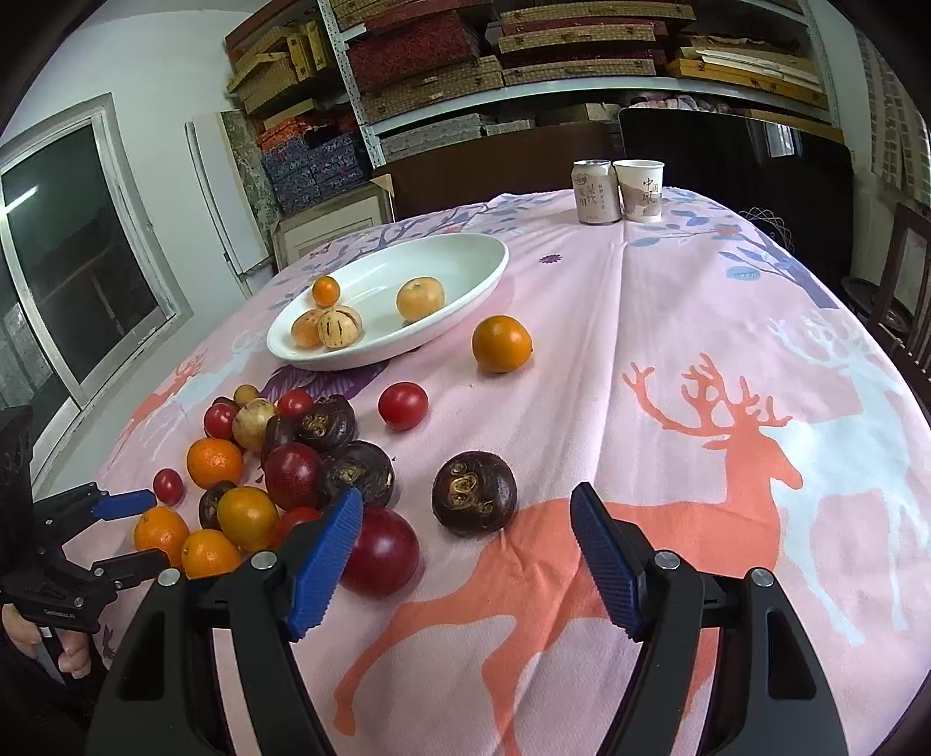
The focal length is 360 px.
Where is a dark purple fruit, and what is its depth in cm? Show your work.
Pixel: (475, 492)
Endpoints: (431, 494), (517, 494)
Size in the image = 517 - 431 = 86 px
Physical size ≈ 3.8 cm
Depth = focal length · physical size / size in the image = 360 · 3.8 / 86 = 15.9 cm
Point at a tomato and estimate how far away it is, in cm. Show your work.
Pixel: (403, 406)
Endpoints: (383, 419), (425, 392)
Size in the image = √((425 - 383)² + (419 - 392)²) = 50 px
Physical size ≈ 3.0 cm
Depth = focal length · physical size / size in the image = 360 · 3.0 / 50 = 21.6 cm
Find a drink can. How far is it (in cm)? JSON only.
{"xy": [597, 192], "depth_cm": 40.2}
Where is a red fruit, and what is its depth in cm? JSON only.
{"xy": [382, 550], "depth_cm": 12.6}
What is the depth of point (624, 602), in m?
0.065
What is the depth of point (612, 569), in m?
0.076
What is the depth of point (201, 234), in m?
1.076
